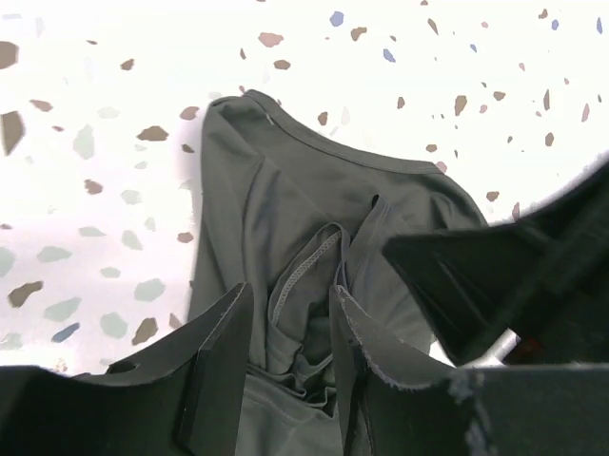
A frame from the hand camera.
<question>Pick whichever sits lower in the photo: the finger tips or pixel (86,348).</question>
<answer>pixel (86,348)</answer>
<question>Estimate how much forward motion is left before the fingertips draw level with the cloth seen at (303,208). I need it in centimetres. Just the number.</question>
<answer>12.6</answer>
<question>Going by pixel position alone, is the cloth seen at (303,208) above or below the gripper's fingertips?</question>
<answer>above</answer>
